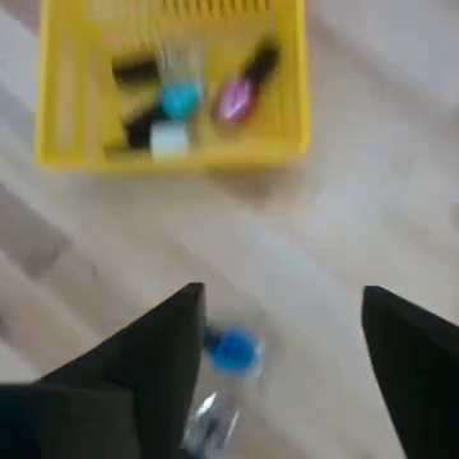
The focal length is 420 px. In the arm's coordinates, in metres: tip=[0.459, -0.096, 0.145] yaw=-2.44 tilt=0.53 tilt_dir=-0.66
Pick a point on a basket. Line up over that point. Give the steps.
Basket: pixel (96, 31)
Going straight down, the gripper lands at: (290, 298)
Offset right in the image ≈ -0.125 m
Offset up in the image ≈ 0.174 m
Image right, in the arm's axes = (cos(yaw), sin(yaw)) = (cos(-2.44), sin(-2.44)) = (-0.764, -0.645)
Image up, in the arm's axes = (-sin(yaw), cos(yaw)) = (0.645, -0.764)
Move = offset right * image right + offset up * image up = -0.125 * (-0.764, -0.645) + 0.174 * (0.645, -0.764) = (0.208, -0.052) m
New position = tip + move = (0.459, -0.096) + (0.208, -0.052) = (0.667, -0.148) m
Length of the move = sqrt(0.208^2 + (-0.052)^2) = 0.214 m
Lined up already (within 0.02 m)? 0.214 >= 0.02, so no
